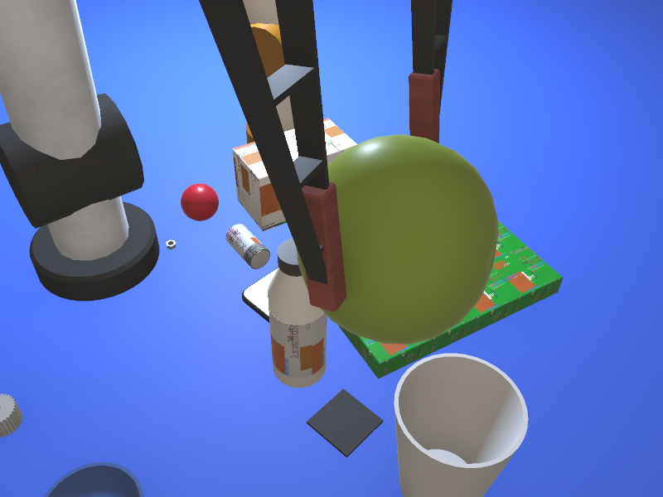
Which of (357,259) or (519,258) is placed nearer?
(357,259)

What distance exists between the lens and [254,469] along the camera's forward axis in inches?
21.27

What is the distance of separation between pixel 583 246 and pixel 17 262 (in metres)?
0.62

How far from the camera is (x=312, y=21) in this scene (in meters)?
0.14

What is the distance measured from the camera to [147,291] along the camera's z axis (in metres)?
0.68

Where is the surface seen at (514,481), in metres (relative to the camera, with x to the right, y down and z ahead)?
(0.148, 0.189, 0.536)

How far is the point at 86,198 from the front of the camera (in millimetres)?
604

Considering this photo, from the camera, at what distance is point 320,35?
43.62 inches

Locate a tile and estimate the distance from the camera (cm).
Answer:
[345, 422], 57.0 cm

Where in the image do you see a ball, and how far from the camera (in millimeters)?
(200, 202), 732 millimeters

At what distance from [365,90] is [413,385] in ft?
1.95

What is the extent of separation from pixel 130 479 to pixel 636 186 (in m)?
0.67

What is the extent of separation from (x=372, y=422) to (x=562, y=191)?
0.41 meters

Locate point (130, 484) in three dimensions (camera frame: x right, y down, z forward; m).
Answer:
(-0.155, 0.183, 0.511)

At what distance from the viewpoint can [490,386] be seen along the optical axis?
48.9cm

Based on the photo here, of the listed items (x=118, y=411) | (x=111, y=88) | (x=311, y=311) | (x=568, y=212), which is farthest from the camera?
(x=111, y=88)

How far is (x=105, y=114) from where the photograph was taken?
1.963 ft

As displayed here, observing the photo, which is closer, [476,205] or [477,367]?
[476,205]

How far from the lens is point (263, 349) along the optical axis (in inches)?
24.75
